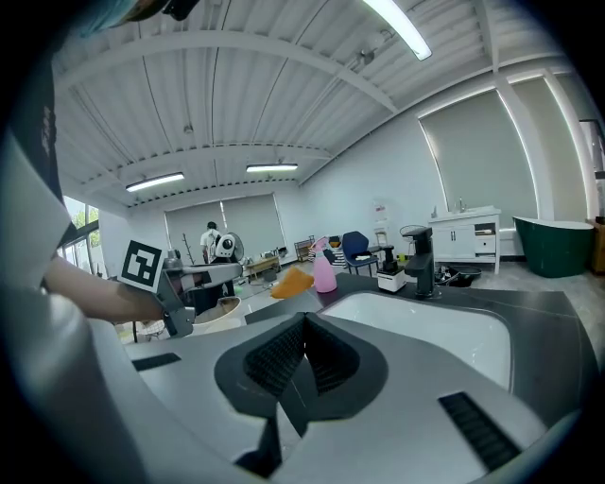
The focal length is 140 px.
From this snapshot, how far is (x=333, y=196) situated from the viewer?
387.4cm

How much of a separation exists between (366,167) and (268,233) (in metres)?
3.418

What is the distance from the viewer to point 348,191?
340.9cm

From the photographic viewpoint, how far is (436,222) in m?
1.562

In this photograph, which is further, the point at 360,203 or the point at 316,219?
the point at 316,219

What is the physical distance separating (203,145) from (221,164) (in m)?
0.841

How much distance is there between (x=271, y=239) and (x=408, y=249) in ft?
12.668

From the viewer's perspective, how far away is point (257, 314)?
0.488 m

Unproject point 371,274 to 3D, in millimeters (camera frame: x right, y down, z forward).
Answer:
(1068, 518, 2155)

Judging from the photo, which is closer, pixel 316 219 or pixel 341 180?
pixel 341 180

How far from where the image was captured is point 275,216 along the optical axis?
4707 mm

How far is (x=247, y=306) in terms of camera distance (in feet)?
7.494

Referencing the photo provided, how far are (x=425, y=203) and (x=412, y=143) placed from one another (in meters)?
1.120

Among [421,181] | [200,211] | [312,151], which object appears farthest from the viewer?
[200,211]

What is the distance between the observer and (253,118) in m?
1.741

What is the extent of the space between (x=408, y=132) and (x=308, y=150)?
84.71 inches

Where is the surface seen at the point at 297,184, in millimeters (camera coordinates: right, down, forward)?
(-274, -2107, 4978)

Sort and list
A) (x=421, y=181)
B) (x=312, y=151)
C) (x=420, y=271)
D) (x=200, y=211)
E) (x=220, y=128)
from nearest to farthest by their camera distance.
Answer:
1. (x=420, y=271)
2. (x=220, y=128)
3. (x=421, y=181)
4. (x=312, y=151)
5. (x=200, y=211)

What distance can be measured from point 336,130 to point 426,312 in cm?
341.3

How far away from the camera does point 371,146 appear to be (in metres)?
2.570

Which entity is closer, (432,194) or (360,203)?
(432,194)

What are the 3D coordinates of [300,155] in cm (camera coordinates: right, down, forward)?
(-10.7, -198.0, 294.8)

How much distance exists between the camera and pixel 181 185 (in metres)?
2.910
